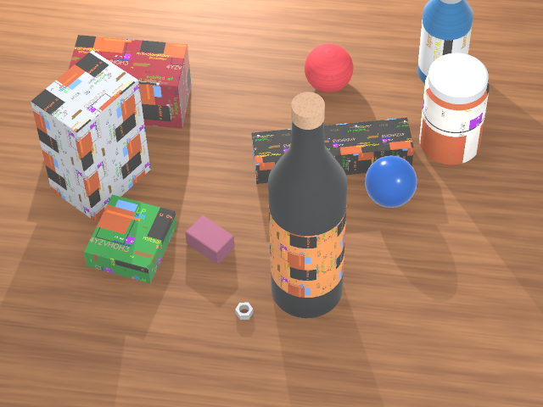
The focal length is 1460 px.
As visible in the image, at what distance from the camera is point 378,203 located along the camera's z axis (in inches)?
62.47

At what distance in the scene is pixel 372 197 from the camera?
1.582 m

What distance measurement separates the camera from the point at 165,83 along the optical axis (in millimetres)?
1620

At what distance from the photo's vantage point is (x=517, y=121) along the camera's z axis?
1.675 metres

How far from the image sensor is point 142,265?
153.1 centimetres

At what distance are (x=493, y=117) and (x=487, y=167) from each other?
0.074m

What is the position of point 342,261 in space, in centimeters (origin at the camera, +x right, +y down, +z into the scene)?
(7.2, 5.9, 148.2)

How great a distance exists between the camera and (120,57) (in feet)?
5.393

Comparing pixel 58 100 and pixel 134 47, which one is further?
pixel 134 47

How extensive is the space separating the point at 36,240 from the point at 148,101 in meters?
0.203

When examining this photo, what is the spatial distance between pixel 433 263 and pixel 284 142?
0.213 m

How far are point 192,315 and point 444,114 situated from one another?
345 mm

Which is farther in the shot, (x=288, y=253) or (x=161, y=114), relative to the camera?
(x=161, y=114)

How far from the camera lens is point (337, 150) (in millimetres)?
1605

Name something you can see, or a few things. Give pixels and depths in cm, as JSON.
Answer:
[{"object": "block", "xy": [209, 239], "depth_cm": 155.6}, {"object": "nut", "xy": [245, 315], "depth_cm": 151.7}]

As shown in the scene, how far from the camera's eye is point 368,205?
1608 millimetres

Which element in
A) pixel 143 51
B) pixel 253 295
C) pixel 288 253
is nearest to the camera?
pixel 288 253

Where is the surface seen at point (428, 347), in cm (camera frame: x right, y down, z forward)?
(16.2, 14.8, 150.0)
